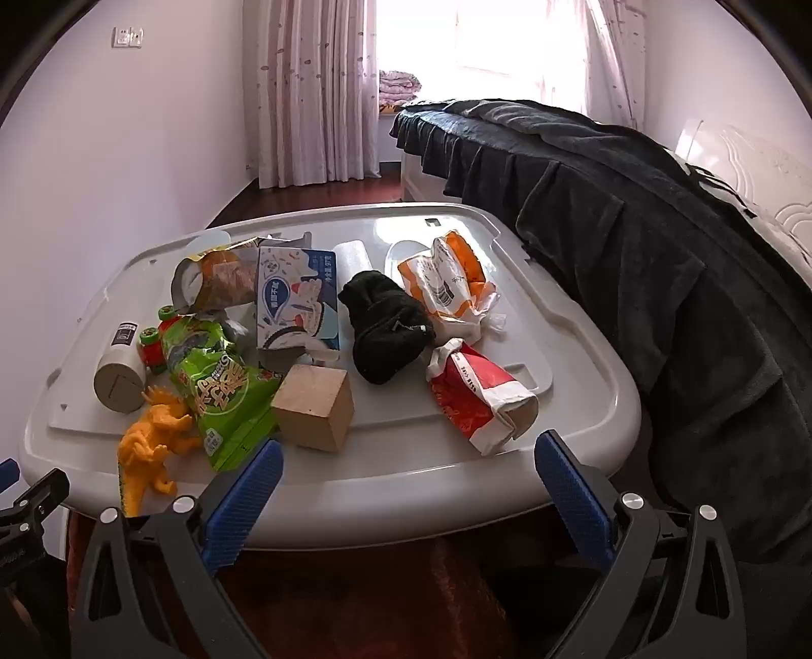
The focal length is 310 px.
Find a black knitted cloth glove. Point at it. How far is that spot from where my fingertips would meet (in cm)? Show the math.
Where the fingertips would meet: at (411, 437), depth ~ 12.9 cm
Black knitted cloth glove: at (386, 330), depth ~ 19.3 cm
Forward = object depth - fingertip depth = 19.3 - 12.9 = 6.4 cm
Right of the fingertips ~ -1.5 cm
Down from the fingertips ~ -4.9 cm
Total distance = sqrt(forward**2 + right**2 + down**2) = sqrt(6.4**2 + (-1.5)**2 + (-4.9)**2) = 8.2 cm
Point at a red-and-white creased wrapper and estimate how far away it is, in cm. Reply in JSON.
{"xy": [477, 396], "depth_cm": 16.1}
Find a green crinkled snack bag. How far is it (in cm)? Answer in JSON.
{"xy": [224, 391], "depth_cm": 16.1}
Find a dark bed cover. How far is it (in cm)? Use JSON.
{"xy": [635, 244], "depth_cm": 22.3}
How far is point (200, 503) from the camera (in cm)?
6.3
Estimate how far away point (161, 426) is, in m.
0.137
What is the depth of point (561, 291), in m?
0.299
